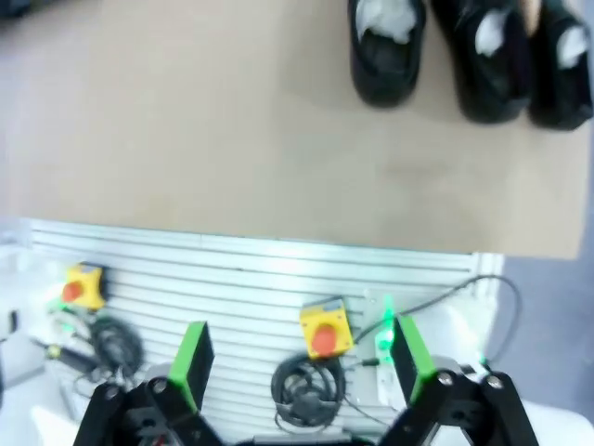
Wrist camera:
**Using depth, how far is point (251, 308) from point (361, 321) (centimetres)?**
19.3 cm

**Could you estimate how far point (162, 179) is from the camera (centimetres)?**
41.9 cm

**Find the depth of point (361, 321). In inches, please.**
21.9 in

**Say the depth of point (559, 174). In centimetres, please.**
35.1 cm

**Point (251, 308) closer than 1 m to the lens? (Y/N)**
Y

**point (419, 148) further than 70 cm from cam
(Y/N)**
N

